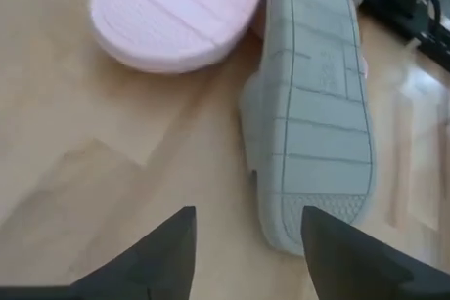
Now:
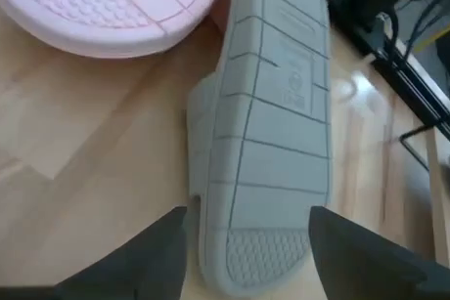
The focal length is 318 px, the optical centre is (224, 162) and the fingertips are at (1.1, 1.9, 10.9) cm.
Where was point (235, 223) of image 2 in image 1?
[286, 188]
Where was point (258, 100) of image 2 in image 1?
[296, 88]
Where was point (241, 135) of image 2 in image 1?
[284, 116]
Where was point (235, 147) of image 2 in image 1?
[280, 126]
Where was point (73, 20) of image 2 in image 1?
[146, 45]
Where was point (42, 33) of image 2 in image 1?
[124, 57]
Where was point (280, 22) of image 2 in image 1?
[309, 21]
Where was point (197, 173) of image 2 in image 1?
[252, 154]
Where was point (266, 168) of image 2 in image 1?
[310, 143]
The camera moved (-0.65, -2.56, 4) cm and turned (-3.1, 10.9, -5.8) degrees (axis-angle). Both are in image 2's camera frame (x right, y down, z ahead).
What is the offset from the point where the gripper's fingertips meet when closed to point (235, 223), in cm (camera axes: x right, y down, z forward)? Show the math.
Match in image 1: (286, 188)
Lens distortion: small
Corrected for the turn = (286, 188) rotated by (3.1, -10.9, 5.8) degrees = (223, 173)
Shift in y = 173 - 223 = -50 px
Pixels from centre = 173 - 162 = 11 px
Depth = (focal length * move down - pixels from centre * move ahead) / shift = (318 * (-2.56) - 11 * 4) / (-50) = (-814.08 - 44) / (-50) = -858.08 / (-50) = 17.2 cm
Right of the camera = (x - centre x) * depth / focal length = (235 - 224) * 17.2 / 318 = 0.6 cm
Down from the camera = (y - centre y) * depth / focal length = (223 - 162) * 17.2 / 318 = 3.3 cm
Offset = (right, down, depth) - fingertips = (0.6, 3.3, 17.2) - (1.1, 1.9, 10.9) = (-0.5, 1.4, 6.3) cm
Would closing now pinch that exact spot? no
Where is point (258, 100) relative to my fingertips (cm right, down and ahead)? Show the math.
Match in image 1: (296, 88)
Lens distortion: small
Corrected for the turn = (296, 88) rotated by (3.1, -10.9, 5.8) degrees = (243, 76)
Shift in y = 76 - 100 = -24 px
Pixels from centre = 76 - 162 = -86 px
Depth = (focal length * move down - pixels from centre * move ahead) / shift = (318 * (-2.56) - (-86) * 4) / (-24) = (-814.08 - (-344)) / (-24) = -470.08 / (-24) = 19.6 cm
Right of the camera = (x - centre x) * depth / focal length = (258 - 224) * 19.6 / 318 = 2.1 cm
Down from the camera = (y - centre y) * depth / focal length = (100 - 162) * 19.6 / 318 = -3.8 cm
Offset = (right, down, depth) - fingertips = (2.1, -3.8, 19.6) - (1.1, 1.9, 10.9) = (1.0, -5.7, 8.7) cm
Would closing now pinch that exact spot? no
